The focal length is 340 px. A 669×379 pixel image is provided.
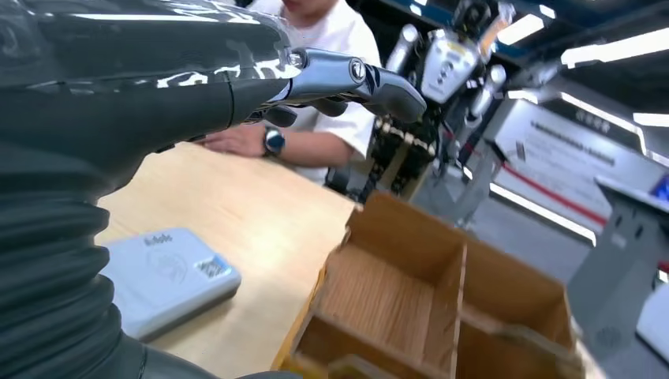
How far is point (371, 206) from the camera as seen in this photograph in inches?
12.28

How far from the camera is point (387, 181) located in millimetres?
2197

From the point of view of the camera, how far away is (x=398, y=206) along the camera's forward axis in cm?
30.7

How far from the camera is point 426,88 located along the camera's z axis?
72.49 inches
